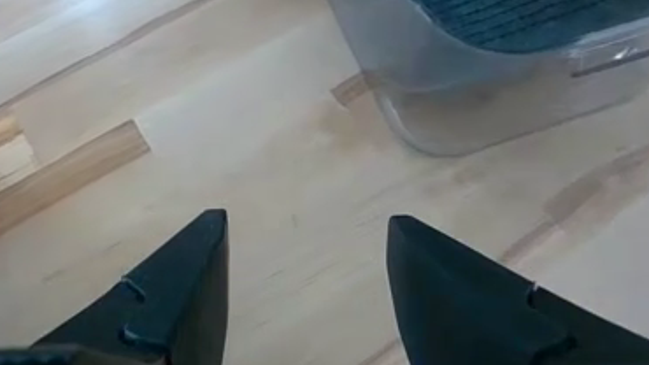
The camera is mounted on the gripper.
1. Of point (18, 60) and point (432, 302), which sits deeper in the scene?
point (18, 60)
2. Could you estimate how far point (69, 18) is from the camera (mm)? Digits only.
314
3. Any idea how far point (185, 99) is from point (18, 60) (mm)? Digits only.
102
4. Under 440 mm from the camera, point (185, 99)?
Yes.
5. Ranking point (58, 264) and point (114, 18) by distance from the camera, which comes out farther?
point (114, 18)
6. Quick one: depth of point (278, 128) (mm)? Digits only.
295
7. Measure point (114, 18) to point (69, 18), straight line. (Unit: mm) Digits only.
28
